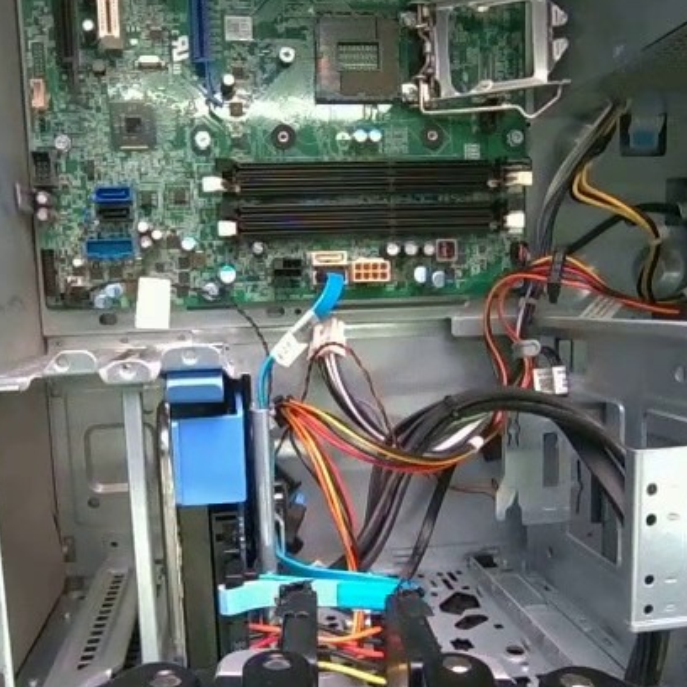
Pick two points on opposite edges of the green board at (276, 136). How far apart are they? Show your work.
Actual size ≈ 24.4 cm
Endpoints: (31, 136), (524, 136)
Size in the image = 524 - 31 = 493 px
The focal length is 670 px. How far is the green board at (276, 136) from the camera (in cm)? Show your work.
Depth = focal length * actual size / size in the image = 670 * 24.4 / 493 = 33.2 cm
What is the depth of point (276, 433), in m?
0.339
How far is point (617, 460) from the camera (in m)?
0.258
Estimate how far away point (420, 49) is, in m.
0.330
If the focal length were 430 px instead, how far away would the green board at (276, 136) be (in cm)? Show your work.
Depth = focal length * actual size / size in the image = 430 * 24.4 / 493 = 21.3 cm
